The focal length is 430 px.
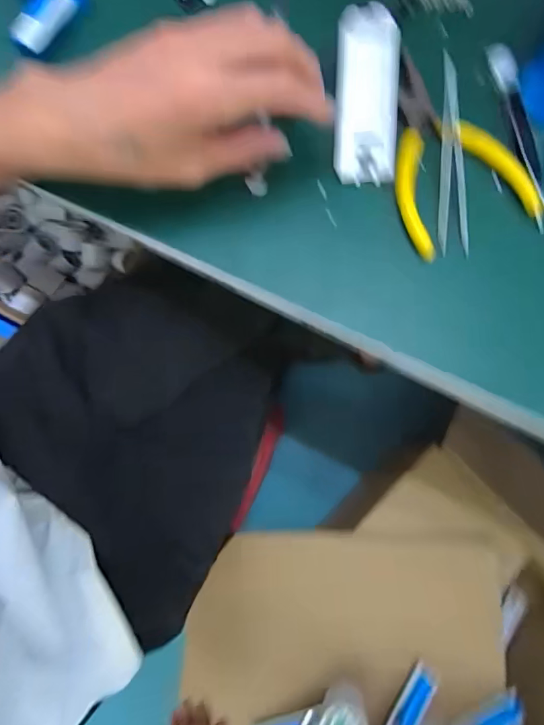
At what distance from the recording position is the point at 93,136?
8.29 inches

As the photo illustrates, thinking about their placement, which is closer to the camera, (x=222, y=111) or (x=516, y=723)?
(x=222, y=111)

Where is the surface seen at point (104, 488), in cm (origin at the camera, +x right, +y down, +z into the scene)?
(-14.7, 10.8, 40.3)

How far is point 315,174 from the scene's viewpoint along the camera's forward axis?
27.5 cm

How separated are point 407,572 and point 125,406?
2.127 feet

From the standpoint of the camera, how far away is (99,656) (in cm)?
37.6

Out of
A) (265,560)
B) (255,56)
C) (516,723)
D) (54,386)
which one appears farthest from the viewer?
(265,560)

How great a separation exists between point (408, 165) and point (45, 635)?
42.5 cm

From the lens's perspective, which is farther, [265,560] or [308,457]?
[308,457]

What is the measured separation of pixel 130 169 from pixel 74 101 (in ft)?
0.13

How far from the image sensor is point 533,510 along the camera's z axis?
0.82 metres

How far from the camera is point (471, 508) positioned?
0.64m

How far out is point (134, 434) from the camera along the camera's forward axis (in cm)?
42.4

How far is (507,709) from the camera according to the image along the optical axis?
0.61 m

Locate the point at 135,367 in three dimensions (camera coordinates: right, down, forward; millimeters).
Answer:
(-134, 1, 433)

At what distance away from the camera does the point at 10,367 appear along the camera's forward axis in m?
0.41

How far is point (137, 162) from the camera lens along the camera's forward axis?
0.736ft

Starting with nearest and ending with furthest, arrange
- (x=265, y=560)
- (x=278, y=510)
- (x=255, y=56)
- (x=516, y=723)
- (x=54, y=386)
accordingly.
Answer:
1. (x=255, y=56)
2. (x=54, y=386)
3. (x=516, y=723)
4. (x=265, y=560)
5. (x=278, y=510)

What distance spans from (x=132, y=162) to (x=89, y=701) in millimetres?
425

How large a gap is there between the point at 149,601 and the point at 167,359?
21.1cm

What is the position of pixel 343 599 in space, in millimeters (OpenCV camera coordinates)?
(127, 408, 798)

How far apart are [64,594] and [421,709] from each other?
1.676ft

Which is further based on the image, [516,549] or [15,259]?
[15,259]
